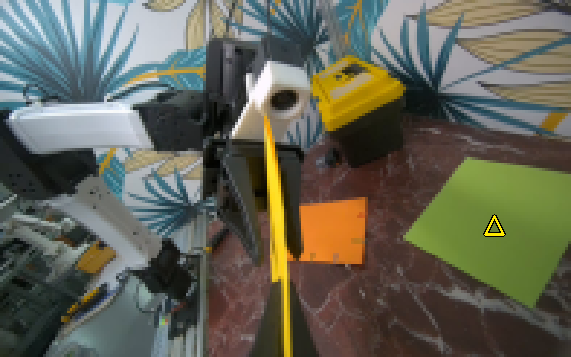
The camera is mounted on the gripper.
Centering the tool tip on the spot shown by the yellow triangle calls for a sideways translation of 31.6 cm right.
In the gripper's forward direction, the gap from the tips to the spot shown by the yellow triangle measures 17.4 cm.
